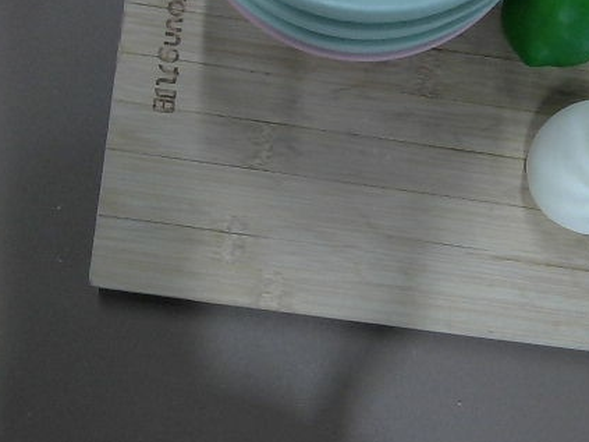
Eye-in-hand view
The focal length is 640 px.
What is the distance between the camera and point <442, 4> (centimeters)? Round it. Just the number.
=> 18
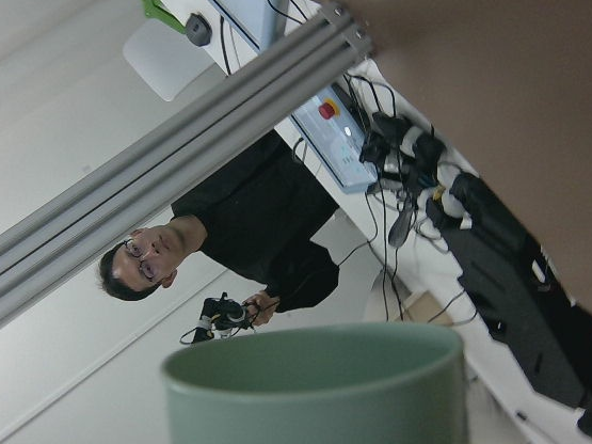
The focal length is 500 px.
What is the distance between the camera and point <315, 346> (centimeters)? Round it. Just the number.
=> 18
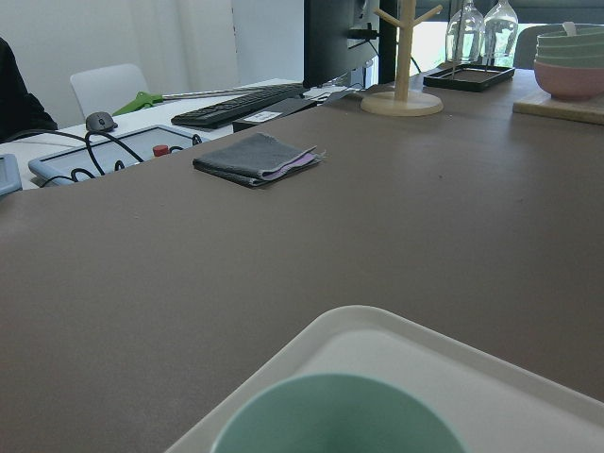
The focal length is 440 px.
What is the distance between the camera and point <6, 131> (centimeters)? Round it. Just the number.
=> 128
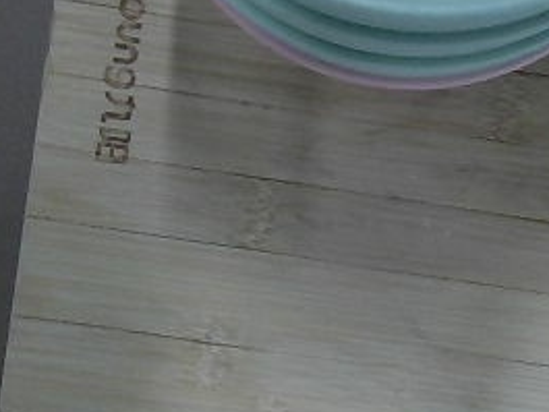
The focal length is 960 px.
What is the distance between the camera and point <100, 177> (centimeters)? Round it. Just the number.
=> 30
